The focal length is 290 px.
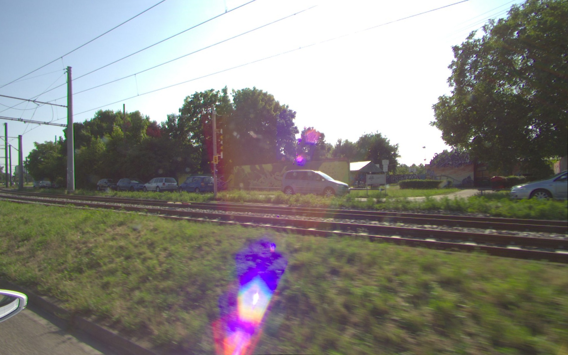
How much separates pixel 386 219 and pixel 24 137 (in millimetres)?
50988

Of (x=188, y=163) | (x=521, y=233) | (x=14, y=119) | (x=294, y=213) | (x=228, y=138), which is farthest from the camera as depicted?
(x=228, y=138)

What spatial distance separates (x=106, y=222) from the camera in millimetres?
6127

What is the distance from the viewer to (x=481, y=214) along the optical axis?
866 centimetres

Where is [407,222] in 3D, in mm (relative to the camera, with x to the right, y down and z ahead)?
(3200, 1001, 7540)

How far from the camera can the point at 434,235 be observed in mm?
5755

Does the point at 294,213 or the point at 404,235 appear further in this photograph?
the point at 294,213

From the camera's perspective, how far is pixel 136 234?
513cm

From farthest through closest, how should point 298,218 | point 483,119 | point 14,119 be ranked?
point 14,119
point 483,119
point 298,218

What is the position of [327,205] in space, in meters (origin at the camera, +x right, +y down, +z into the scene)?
(1.65, 0.84, 11.21)

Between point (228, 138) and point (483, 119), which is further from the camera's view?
point (228, 138)

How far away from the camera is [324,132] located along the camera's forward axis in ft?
175

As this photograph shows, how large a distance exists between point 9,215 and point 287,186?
12922 mm

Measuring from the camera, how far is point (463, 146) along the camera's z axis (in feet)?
84.6

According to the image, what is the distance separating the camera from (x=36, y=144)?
64686 millimetres

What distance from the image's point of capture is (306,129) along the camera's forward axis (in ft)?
173

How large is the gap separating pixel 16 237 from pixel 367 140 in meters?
70.7

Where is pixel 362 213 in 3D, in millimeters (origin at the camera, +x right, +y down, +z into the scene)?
(2614, 971, 9744)

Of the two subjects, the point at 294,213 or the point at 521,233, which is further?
the point at 294,213

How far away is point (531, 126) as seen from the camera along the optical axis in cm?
1690

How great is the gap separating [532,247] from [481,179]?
133 feet

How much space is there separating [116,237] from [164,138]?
115ft

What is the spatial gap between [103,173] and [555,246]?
45.0 m
